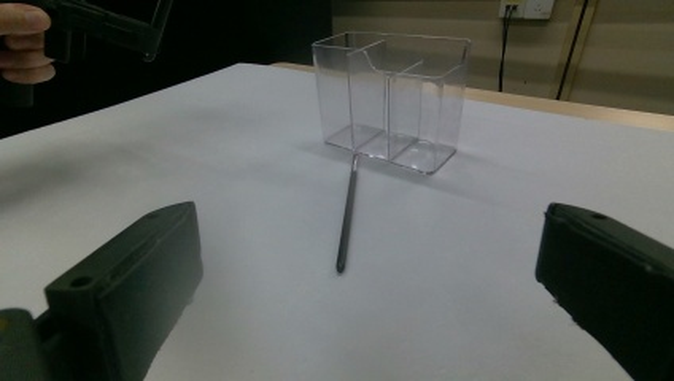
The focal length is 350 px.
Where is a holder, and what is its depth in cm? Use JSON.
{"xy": [390, 75], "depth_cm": 27.3}
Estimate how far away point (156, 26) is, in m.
0.311
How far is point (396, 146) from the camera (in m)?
0.306
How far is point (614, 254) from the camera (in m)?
0.067
